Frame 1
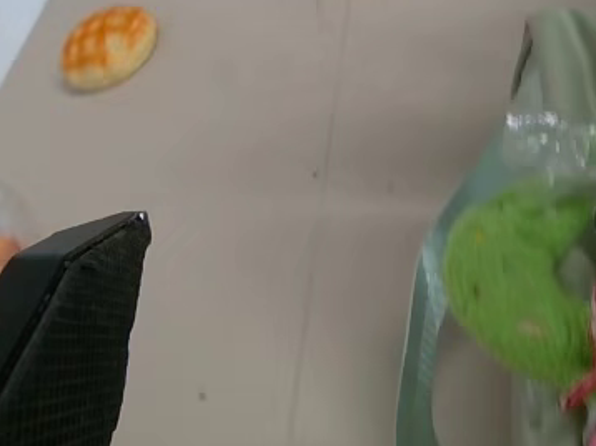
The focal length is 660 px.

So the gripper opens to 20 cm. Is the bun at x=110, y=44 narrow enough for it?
yep
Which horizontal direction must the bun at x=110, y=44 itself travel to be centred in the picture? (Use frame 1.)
right
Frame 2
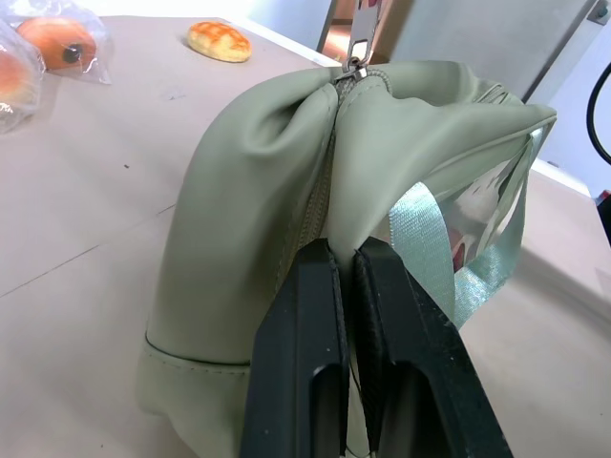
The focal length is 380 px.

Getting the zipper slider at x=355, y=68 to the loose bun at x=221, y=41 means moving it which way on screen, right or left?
left
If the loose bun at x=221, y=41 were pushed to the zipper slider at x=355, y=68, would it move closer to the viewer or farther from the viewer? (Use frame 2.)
closer
